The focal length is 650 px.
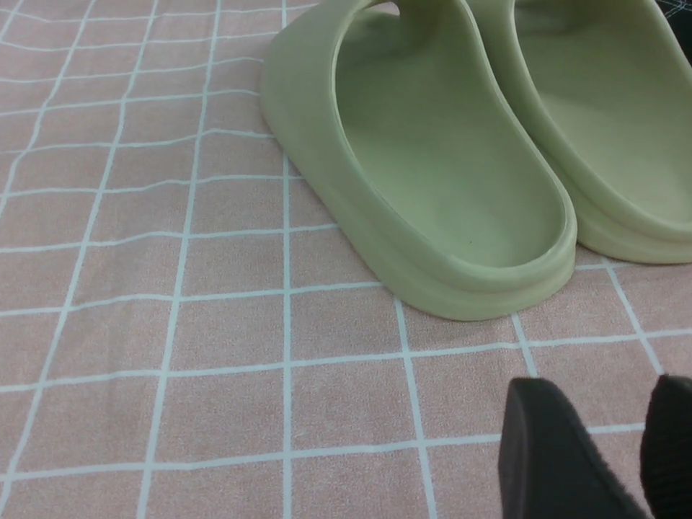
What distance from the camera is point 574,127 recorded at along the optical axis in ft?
1.101

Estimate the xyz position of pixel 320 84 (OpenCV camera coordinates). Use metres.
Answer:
(-0.012, -0.082, 0.308)

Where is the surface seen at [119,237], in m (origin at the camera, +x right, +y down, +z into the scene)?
(-0.111, -0.011, 0.319)

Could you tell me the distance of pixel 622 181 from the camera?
0.304 metres

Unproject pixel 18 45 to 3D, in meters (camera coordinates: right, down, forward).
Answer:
(-0.225, -0.147, 0.452)

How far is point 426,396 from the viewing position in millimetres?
250

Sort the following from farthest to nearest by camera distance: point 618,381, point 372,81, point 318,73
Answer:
point 372,81 > point 318,73 > point 618,381

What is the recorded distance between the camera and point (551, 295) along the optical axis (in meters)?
0.274

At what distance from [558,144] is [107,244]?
218 mm

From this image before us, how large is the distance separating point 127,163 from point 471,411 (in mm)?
231

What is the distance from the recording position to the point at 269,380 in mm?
258

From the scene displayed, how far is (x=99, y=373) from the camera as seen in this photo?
0.862 feet

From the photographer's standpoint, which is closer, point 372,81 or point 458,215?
point 458,215

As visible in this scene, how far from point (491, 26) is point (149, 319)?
219 mm

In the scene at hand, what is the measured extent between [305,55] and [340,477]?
0.670 ft

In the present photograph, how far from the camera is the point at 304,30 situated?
34.6 cm

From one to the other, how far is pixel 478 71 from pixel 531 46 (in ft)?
0.343

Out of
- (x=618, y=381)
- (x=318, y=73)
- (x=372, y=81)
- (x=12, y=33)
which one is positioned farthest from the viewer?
(x=12, y=33)

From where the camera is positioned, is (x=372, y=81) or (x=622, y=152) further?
(x=372, y=81)

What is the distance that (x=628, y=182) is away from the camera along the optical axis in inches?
11.97

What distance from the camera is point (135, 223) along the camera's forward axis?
32.5cm

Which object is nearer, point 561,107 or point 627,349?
point 627,349

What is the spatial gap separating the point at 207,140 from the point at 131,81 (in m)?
0.091
